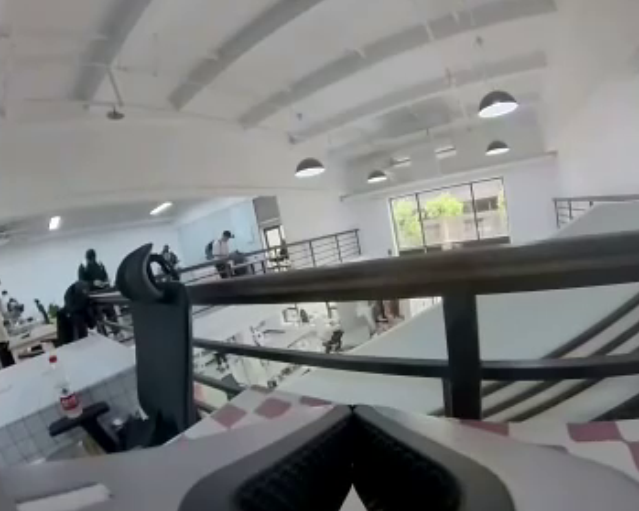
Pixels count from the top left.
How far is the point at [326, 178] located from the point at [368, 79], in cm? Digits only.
237

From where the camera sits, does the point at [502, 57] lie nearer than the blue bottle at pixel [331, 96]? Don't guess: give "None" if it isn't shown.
None

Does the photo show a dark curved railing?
yes

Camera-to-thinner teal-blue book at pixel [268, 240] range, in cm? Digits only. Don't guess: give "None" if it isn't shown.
None

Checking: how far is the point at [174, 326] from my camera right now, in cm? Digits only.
69

